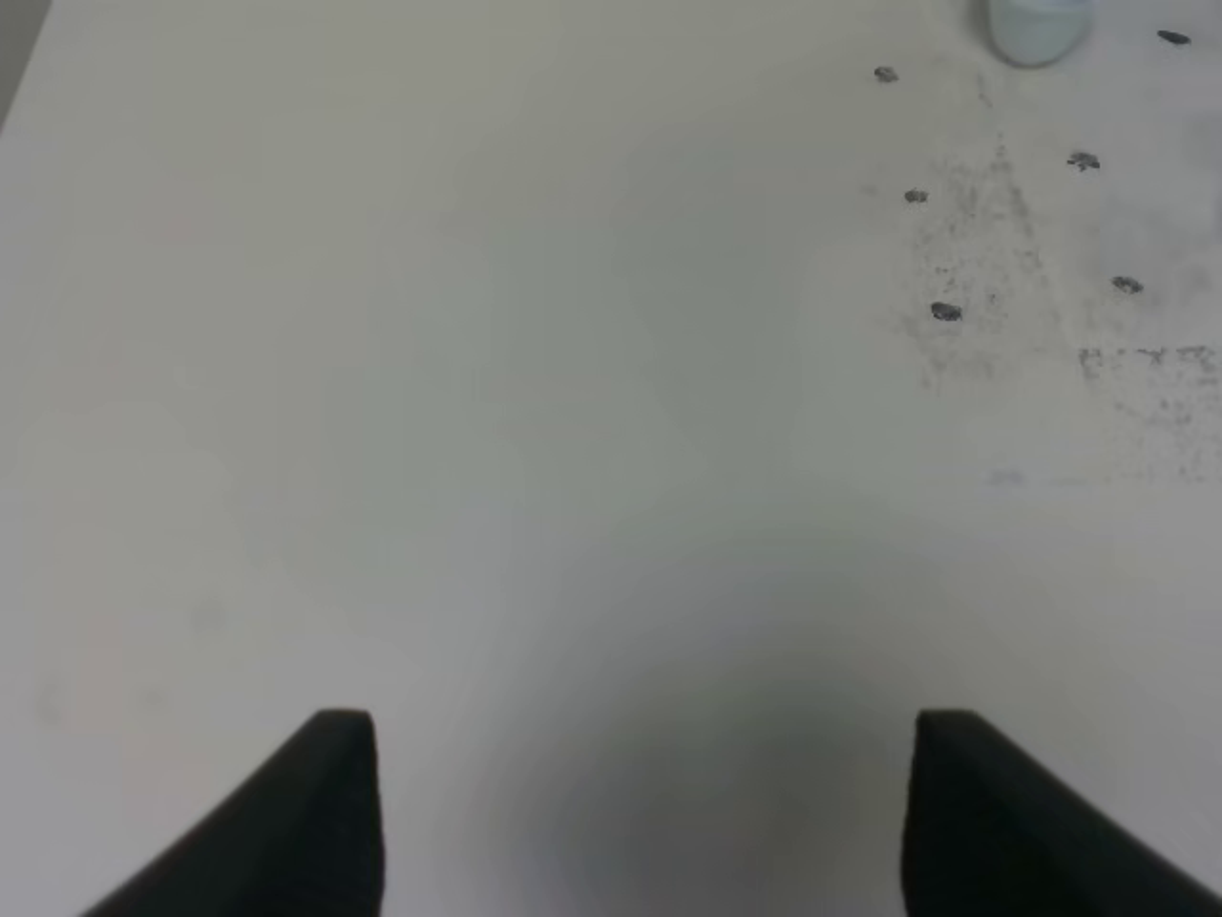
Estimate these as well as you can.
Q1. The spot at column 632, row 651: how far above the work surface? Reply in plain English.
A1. Relative to the work surface, the height of the spot at column 632, row 651 is 0.0 cm.

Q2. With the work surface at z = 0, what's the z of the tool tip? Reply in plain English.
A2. The fingertips are 23.2 cm off the work surface.

